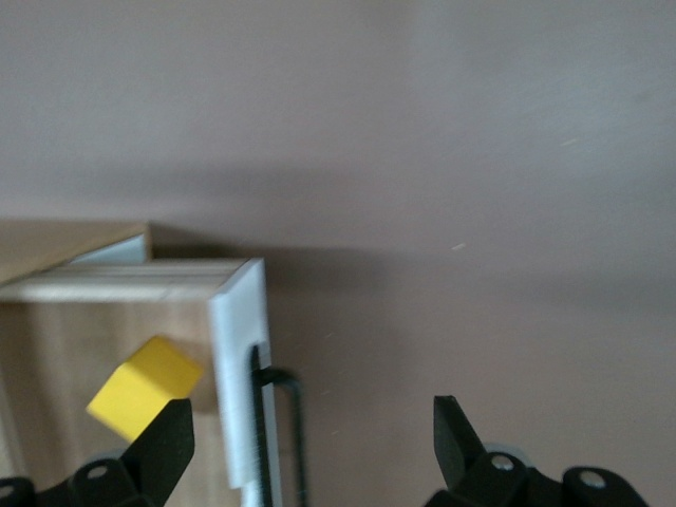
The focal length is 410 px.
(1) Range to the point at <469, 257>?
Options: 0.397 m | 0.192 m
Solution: 0.397 m
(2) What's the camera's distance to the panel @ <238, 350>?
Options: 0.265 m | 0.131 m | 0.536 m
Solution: 0.265 m
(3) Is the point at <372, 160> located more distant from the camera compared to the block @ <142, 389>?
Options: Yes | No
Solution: Yes
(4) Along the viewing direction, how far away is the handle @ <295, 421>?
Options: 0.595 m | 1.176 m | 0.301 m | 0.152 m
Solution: 0.301 m
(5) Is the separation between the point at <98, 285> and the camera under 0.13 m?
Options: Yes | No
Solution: No
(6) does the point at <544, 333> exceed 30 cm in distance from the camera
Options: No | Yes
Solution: Yes
